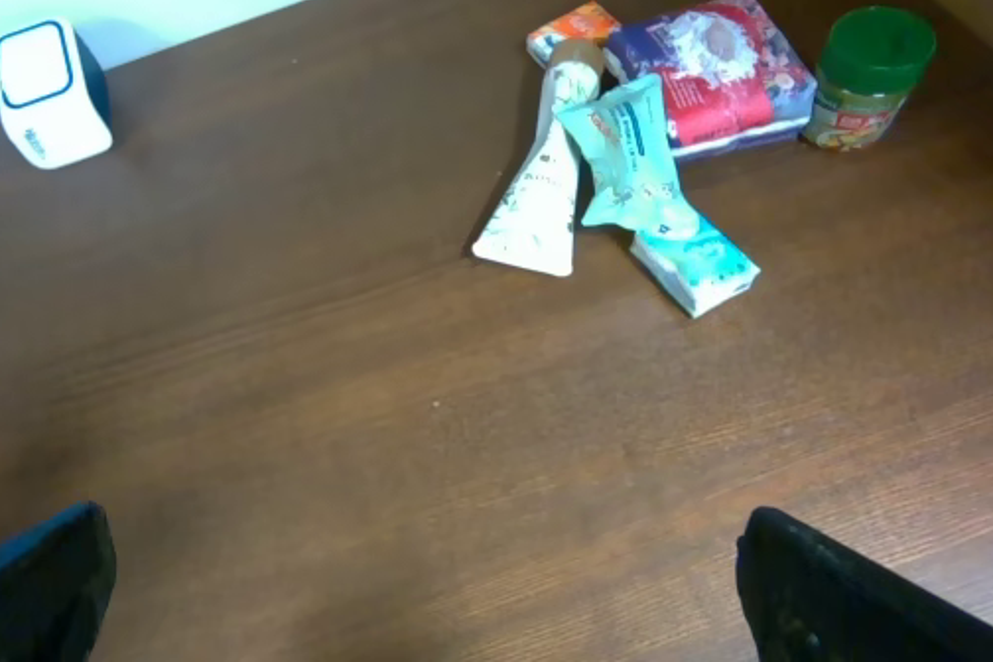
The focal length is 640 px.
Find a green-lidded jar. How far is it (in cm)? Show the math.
Pixel: (881, 44)
Edge pixels: (822, 57), (904, 99)
Span in pixels = √((904 - 822)² + (99 - 57)²) = 92 px
True span ≈ 6.4 cm
Distance from the camera = focal length × true span / span in pixels = 640 × 6.4 / 92 = 44.5 cm
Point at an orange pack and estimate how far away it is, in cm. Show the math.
Pixel: (588, 22)
Edge pixels: (531, 54), (610, 14)
Span in pixels = √((610 - 531)² + (54 - 14)²) = 89 px
True span ≈ 8.1 cm
Distance from the camera = focal length × true span / span in pixels = 640 × 8.1 / 89 = 58.2 cm
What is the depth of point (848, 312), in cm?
44.4
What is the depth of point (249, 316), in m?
0.53
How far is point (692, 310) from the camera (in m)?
0.46
